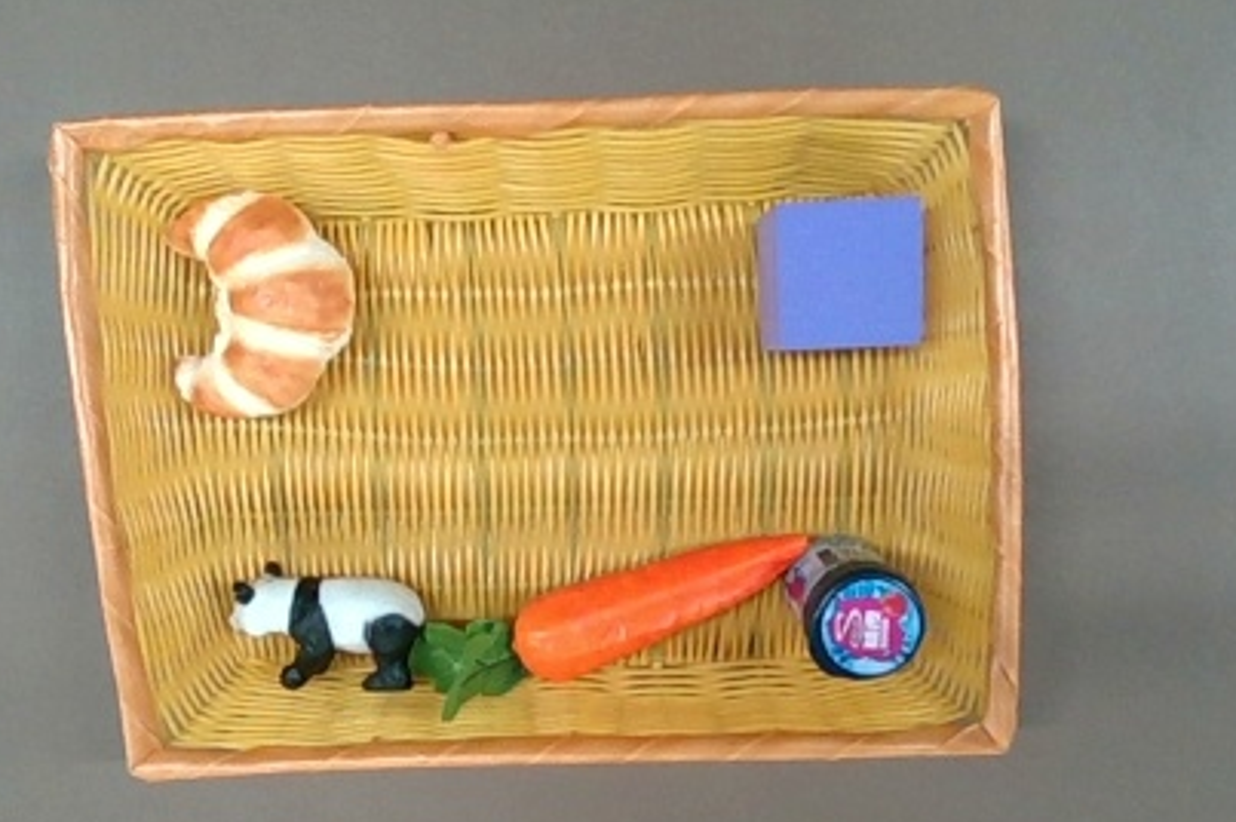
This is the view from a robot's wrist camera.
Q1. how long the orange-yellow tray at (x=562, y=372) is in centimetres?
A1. close to 40.1 cm

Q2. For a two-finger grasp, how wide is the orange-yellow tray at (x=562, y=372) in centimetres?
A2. Roughly 28.1 cm.

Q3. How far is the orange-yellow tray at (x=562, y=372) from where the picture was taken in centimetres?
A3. That's 56.5 cm.

